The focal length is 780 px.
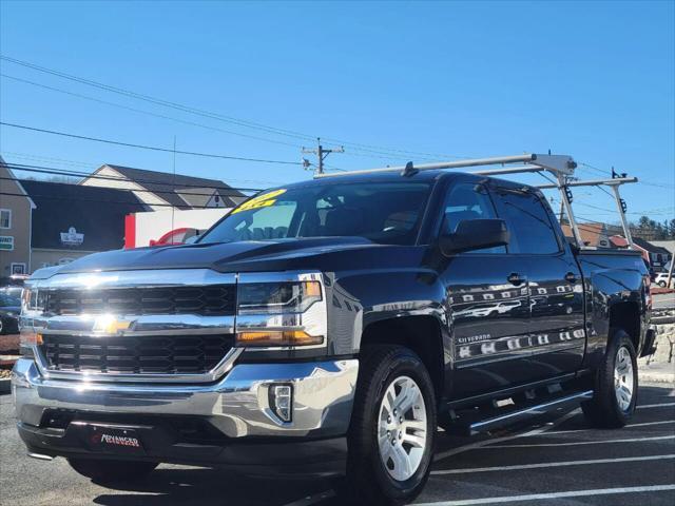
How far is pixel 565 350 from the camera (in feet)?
20.3

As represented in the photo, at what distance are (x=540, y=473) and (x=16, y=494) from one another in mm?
3416

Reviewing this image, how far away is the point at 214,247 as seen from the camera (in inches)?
166

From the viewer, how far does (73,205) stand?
181 ft

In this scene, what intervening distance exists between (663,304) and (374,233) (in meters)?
29.9

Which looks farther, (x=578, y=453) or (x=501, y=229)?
(x=578, y=453)

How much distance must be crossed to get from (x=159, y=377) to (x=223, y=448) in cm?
46

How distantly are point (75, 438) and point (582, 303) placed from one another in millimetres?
4203

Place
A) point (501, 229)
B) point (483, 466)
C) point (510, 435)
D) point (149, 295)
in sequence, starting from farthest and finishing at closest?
point (510, 435)
point (483, 466)
point (501, 229)
point (149, 295)

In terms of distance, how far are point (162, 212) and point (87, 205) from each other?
28.1 meters

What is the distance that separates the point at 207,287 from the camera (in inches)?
149

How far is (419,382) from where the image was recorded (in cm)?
440

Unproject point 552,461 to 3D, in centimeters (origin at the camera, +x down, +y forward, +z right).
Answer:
(154, 578, 159)

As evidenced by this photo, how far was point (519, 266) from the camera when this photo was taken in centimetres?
561

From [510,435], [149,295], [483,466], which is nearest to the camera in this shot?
[149,295]

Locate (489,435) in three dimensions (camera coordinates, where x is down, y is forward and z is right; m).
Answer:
(1.60, 6.85, 1.34)

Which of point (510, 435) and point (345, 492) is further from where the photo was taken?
point (510, 435)

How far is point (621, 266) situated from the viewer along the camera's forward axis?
7.41m

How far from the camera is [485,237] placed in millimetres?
4699

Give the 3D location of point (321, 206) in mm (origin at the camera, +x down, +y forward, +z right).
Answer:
(-333, 5539, -116)

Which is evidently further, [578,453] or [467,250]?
[578,453]

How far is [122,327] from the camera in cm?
390

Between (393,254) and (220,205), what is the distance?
53.3 metres
